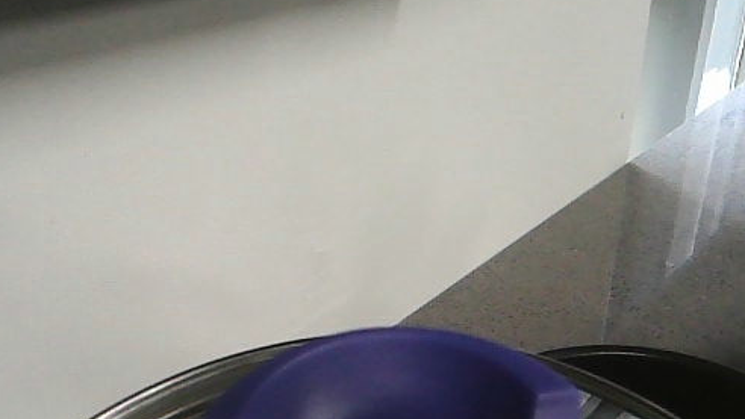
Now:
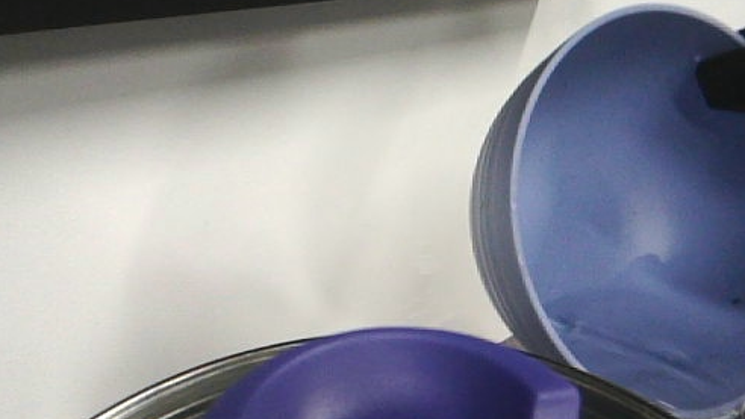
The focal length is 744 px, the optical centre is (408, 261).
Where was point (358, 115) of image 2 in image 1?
[218, 91]
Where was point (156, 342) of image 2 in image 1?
[12, 356]
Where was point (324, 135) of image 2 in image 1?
[181, 115]
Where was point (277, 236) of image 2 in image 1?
[141, 229]
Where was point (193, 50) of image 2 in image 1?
[4, 32]
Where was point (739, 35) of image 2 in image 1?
moved
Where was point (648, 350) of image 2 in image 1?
moved
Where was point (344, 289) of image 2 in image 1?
[229, 277]
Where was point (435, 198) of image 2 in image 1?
[320, 173]
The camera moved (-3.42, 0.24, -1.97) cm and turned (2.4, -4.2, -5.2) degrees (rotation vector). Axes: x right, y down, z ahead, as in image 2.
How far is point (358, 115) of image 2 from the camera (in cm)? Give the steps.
Match in image 1: (218, 91)
Lens distortion: small
Corrected for the turn = (218, 91) rotated by (-2.4, 4.2, 5.2) degrees = (291, 112)
Shift in x = 291 - 358 = -67 px
Pixels from centre = 291 - 408 = -117 px
Depth = (focal length × move right - pixels from centre × move ahead) / shift = (744 × (-3.42) - (-117) × (-1.97)) / (-67) = (-2544.48 - 230.49) / (-67) = -2774.97 / (-67) = 41.4 cm
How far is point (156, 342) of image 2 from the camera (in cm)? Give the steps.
Match in image 1: (12, 356)
Lens distortion: small
Corrected for the turn = (12, 356) rotated by (-2.4, 4.2, 5.2) degrees = (70, 351)
Shift in x = 70 - 156 = -86 px
Pixels from centre = 70 - 408 = -338 px
Depth = (focal length × move right - pixels from centre × move ahead) / shift = (744 × (-3.42) - (-338) × (-1.97)) / (-86) = (-2544.48 - 665.86) / (-86) = -3210.34 / (-86) = 37.3 cm
